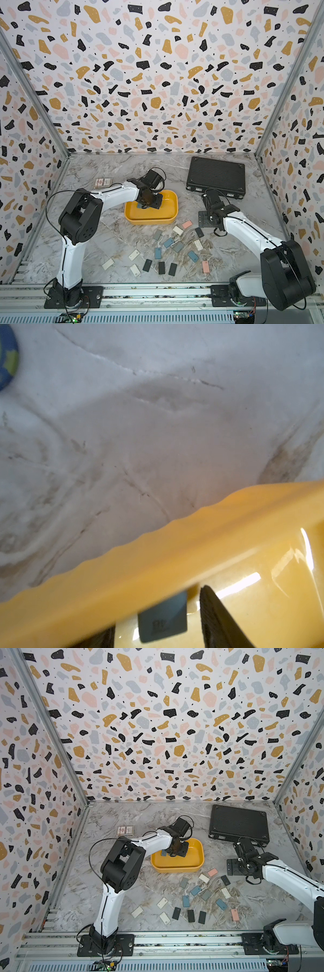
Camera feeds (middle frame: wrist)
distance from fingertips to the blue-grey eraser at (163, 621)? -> 1.1 cm
